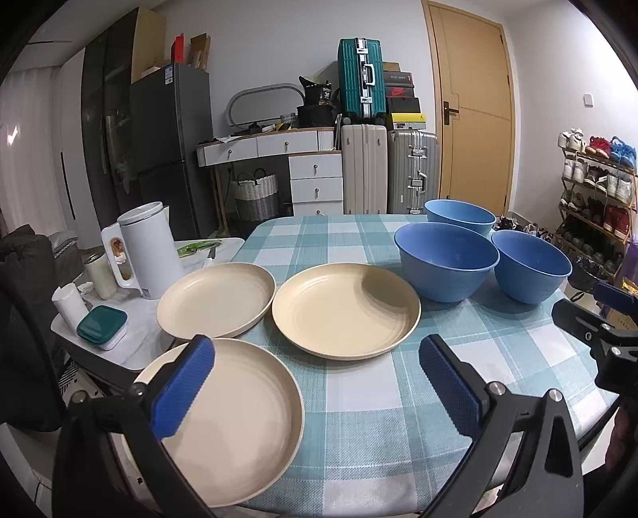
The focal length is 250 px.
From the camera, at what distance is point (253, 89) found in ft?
5.074

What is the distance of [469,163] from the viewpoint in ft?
5.886

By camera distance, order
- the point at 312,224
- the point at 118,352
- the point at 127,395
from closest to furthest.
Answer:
the point at 127,395
the point at 118,352
the point at 312,224

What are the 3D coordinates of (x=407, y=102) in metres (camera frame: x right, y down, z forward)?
(0.626, -1.115, 1.327)

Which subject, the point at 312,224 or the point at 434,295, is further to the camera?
the point at 312,224

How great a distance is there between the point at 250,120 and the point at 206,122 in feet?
1.215

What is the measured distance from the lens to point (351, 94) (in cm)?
126.4

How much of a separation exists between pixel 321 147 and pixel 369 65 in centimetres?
66.4

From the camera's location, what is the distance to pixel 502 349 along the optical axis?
237mm

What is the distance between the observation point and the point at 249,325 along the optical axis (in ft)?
0.969

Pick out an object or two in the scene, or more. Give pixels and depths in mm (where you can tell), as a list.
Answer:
- teal-lidded box (101, 326)
- white kettle (146, 248): 472 mm
- shoe rack (597, 193)
- checked table (359, 403): 213 mm

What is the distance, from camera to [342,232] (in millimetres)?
595

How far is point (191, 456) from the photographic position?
15.3 centimetres

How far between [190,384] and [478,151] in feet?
8.228

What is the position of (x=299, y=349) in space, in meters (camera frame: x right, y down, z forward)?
(-0.020, 0.102, 0.282)

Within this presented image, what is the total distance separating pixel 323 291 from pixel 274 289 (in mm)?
76

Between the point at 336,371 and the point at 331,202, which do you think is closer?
the point at 336,371

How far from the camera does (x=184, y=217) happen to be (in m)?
1.622
